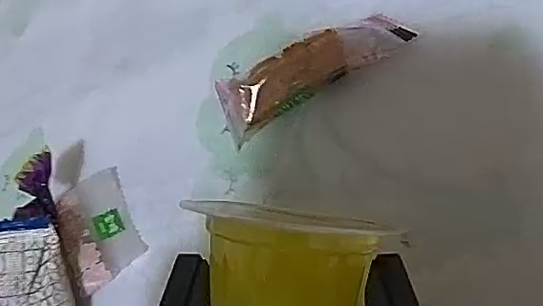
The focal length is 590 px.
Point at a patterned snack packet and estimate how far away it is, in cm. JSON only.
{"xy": [308, 64], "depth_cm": 18.7}
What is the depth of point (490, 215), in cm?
14.2
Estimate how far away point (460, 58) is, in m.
0.18
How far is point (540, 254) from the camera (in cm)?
13.0
